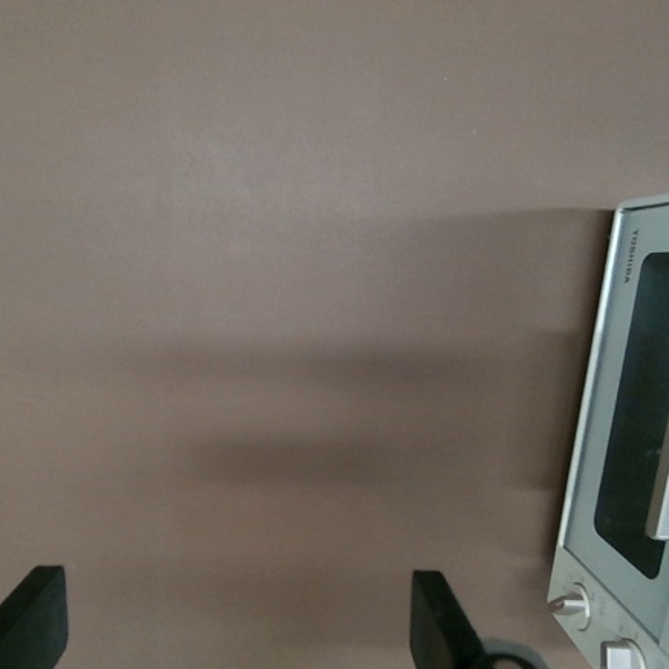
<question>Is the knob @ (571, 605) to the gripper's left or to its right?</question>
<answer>right</answer>
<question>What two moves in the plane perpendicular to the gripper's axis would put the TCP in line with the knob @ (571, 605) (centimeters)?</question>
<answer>right 23.9, down 17.9</answer>
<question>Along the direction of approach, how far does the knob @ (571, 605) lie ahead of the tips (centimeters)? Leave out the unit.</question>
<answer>30.0</answer>
